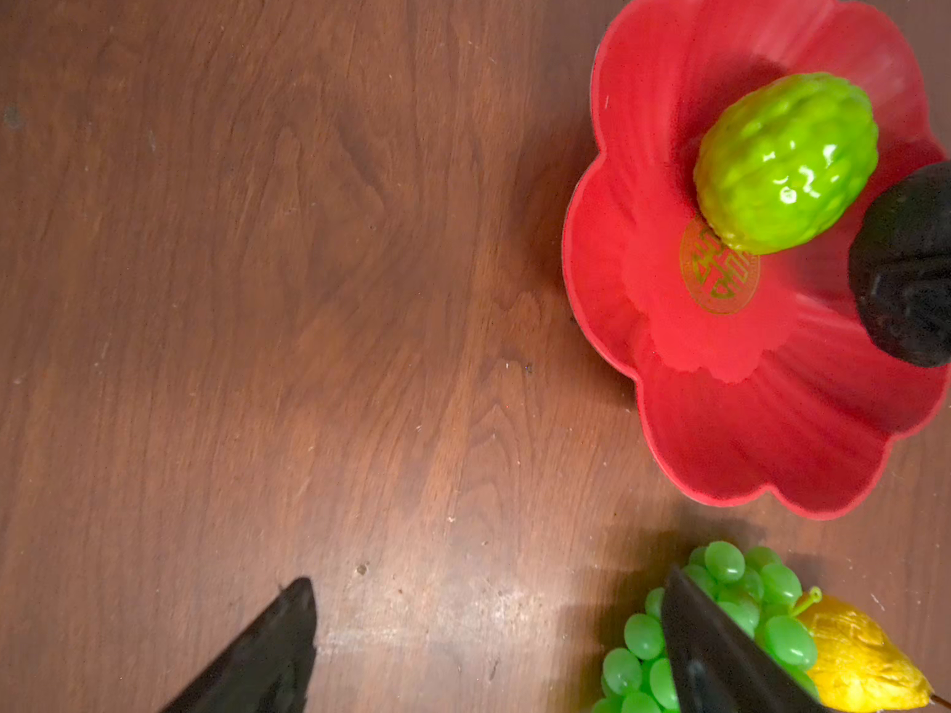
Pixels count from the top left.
Operator: If the hand sits mid-frame, which side of it, right or left, has more room to spare because of the gold emblem?
[a] left
[b] right
Robot: a
Operator: To move the red fruit bowl at (774, 403) toward the frame edge it is already nearest, should the wrist yaw left or right?
[a] left
[b] right
Robot: a
